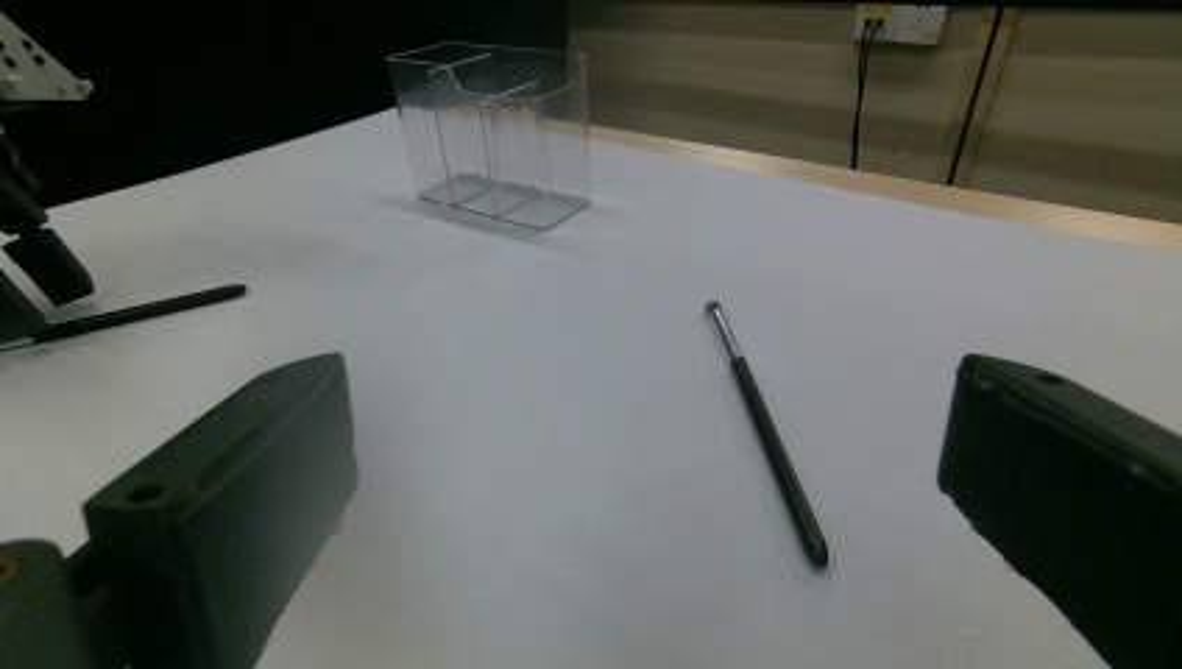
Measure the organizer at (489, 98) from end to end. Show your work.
Actual size ≈ 12.4 cm
Edges: (486, 44), (492, 217)
Apparent size = sqrt((492 - 486)^2 + (217 - 44)^2) = 173 px
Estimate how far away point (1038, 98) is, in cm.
120.8
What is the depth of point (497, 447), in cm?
24.0
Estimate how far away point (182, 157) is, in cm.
82.9
